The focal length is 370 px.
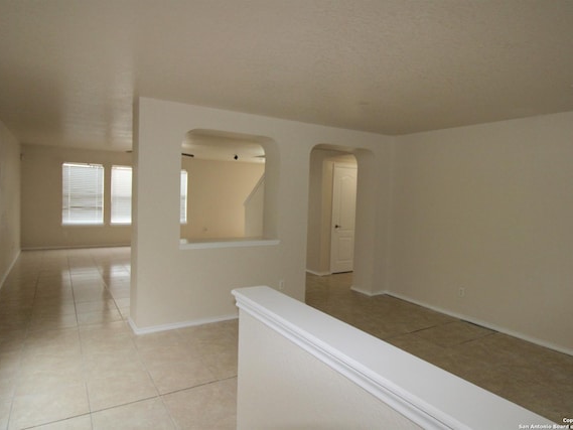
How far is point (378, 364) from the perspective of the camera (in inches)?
43.8

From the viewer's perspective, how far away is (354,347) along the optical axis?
123 centimetres

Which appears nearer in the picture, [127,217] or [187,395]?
[187,395]

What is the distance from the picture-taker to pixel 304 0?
1.77 m

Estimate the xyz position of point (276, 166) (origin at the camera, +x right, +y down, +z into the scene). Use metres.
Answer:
(-0.13, -0.62, 4.77)

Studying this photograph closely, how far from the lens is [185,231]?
10208mm

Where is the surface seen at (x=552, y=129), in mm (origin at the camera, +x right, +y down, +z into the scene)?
(2772, -893, 3922)

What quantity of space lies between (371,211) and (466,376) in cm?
290

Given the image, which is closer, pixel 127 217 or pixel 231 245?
pixel 231 245

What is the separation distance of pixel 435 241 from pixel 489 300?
1.01 meters

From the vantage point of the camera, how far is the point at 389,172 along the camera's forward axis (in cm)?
579

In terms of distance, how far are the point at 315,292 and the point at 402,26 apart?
14.6 ft

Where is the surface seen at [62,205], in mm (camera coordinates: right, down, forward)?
(-5489, -222, 9111)

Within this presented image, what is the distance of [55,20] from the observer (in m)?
2.06

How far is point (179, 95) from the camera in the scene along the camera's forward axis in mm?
3637

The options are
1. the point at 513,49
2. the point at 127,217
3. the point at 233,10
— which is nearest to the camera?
the point at 233,10

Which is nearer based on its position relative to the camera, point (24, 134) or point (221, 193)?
point (24, 134)

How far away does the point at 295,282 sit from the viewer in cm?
501

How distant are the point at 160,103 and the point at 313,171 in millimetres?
3717

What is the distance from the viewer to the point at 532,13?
1.84 meters

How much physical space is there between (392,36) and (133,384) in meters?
3.07

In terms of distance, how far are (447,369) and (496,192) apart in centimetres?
220

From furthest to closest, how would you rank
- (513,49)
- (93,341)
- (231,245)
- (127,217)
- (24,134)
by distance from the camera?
(127,217)
(24,134)
(231,245)
(93,341)
(513,49)
